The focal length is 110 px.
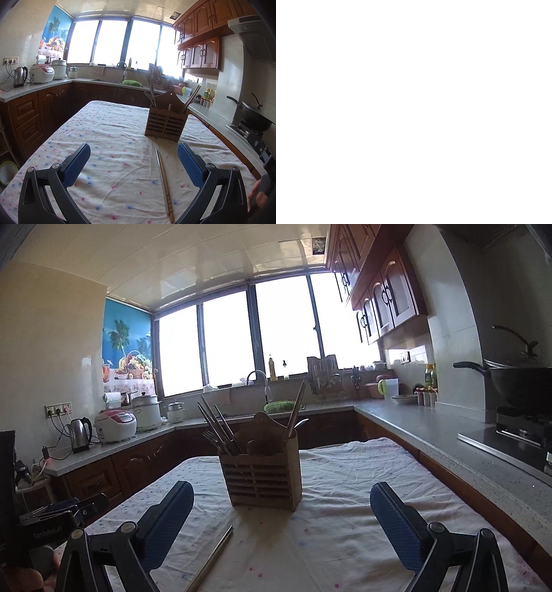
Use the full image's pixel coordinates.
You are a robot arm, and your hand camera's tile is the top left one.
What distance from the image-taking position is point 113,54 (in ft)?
6.253

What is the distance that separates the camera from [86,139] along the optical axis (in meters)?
0.307

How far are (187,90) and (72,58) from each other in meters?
2.366

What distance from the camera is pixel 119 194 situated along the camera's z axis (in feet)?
0.532

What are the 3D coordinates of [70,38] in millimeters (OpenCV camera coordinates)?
(-1394, -1689, 1651)

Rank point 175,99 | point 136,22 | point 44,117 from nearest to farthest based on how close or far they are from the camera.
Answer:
point 175,99 → point 44,117 → point 136,22

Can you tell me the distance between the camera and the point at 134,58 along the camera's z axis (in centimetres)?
191.7

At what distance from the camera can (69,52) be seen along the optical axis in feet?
5.892

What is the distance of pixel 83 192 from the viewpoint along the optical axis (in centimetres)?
14.7

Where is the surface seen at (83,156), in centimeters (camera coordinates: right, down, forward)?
(-4.7, 4.1, 8.8)

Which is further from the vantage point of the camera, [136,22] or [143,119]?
[136,22]

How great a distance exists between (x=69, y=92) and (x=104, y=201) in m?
1.549

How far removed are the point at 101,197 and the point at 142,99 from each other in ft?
4.524

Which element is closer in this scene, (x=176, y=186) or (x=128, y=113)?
(x=176, y=186)

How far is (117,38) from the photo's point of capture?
1790 mm

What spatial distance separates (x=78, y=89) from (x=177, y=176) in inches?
61.91

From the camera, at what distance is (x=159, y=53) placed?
190.3cm

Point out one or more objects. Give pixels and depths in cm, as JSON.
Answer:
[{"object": "desk", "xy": [110, 131], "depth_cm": 38.7}, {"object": "wooden holder", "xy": [165, 119], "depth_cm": 36.8}]
